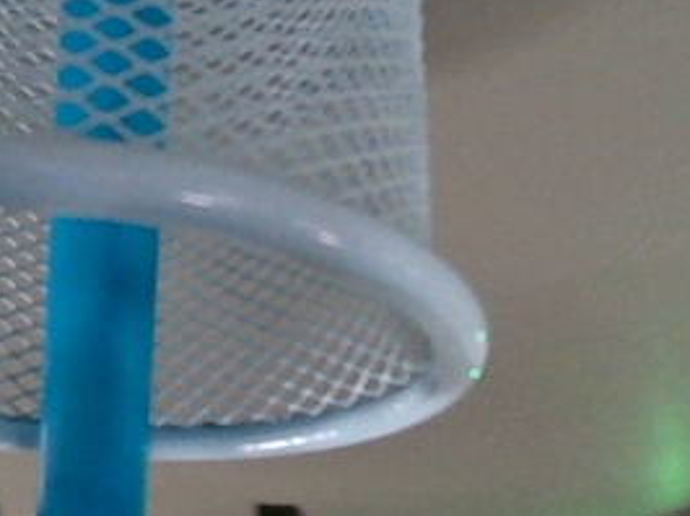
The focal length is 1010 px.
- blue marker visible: 1
